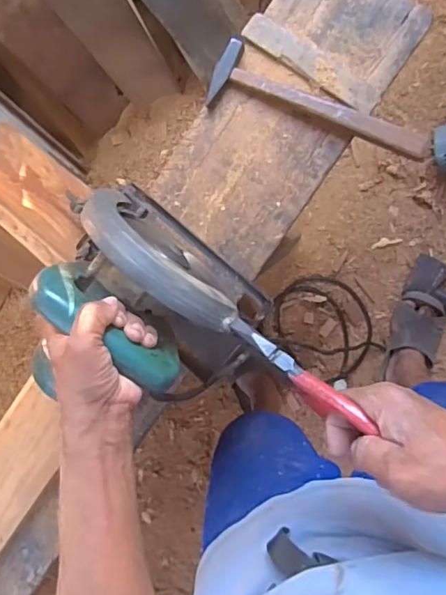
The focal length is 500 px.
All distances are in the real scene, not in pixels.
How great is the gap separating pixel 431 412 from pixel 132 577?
0.257 m

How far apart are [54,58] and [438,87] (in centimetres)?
81.2

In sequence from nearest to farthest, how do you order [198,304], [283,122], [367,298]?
[198,304] → [283,122] → [367,298]

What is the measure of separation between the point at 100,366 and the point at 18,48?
65.8cm

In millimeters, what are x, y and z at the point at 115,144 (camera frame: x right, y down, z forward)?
(-249, -356, 1118)

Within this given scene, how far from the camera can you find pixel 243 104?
63.1cm

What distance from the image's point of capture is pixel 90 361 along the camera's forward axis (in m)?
0.412

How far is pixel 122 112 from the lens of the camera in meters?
1.090

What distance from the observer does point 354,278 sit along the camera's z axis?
123.3cm

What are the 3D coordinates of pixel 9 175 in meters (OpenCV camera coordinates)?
(-0.301, -0.173, 0.685)

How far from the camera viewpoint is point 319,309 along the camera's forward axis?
125.7 cm

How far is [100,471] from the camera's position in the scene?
42.3 cm

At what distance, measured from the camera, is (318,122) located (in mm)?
610

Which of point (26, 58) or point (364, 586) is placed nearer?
point (364, 586)

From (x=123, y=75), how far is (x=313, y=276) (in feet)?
2.105

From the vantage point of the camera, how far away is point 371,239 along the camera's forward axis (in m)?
1.204

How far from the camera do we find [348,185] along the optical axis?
1.162 metres

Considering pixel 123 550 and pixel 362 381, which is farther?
pixel 362 381

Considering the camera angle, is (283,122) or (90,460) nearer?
(90,460)

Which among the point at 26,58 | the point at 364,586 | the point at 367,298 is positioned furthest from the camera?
the point at 367,298

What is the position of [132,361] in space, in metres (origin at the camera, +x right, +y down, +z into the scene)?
(-0.080, 0.053, 0.451)

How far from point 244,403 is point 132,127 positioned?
721 millimetres

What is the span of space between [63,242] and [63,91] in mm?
459
